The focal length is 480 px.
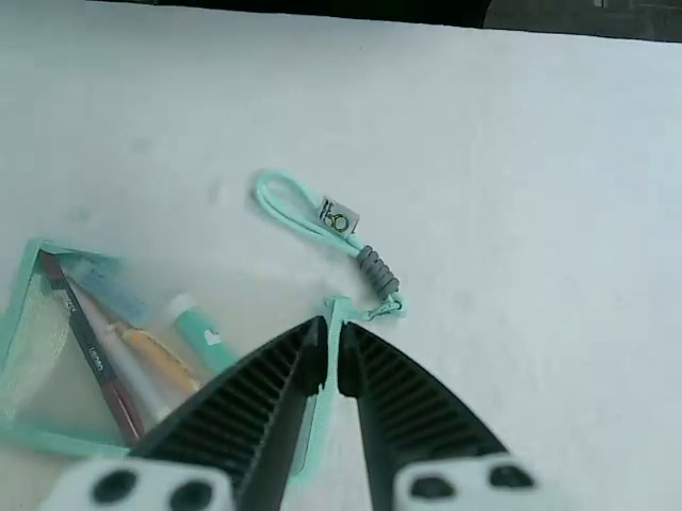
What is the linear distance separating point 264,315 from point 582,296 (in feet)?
0.723

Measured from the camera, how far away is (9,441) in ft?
0.990

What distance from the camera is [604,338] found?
13.02 inches

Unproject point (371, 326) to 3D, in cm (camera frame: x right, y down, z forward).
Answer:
(1.4, 4.8, 32.4)

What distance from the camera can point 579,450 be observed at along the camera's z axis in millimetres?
314

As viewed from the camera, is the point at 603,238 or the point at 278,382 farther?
the point at 603,238

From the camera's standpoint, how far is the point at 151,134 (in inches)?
13.72

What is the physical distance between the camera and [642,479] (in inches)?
12.23

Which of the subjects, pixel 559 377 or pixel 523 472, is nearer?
pixel 523 472

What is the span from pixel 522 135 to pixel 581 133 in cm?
4.4

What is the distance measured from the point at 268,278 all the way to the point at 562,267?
206 mm

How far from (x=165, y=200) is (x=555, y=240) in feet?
0.911

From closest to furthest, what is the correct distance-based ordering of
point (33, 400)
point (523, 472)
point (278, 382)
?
point (523, 472) → point (278, 382) → point (33, 400)

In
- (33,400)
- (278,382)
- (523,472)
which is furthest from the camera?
(33,400)

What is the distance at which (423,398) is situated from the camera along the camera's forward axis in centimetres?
10.0

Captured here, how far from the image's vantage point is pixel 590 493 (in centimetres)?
30.8

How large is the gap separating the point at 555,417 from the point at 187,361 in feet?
0.806

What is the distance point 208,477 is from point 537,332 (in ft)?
0.975

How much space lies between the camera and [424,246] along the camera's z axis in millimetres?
339

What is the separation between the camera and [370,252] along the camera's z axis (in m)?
0.330

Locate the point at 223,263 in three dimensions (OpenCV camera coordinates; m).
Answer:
(-0.088, 0.005, 0.331)

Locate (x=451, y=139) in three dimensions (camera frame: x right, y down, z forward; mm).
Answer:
(74, -86, 356)
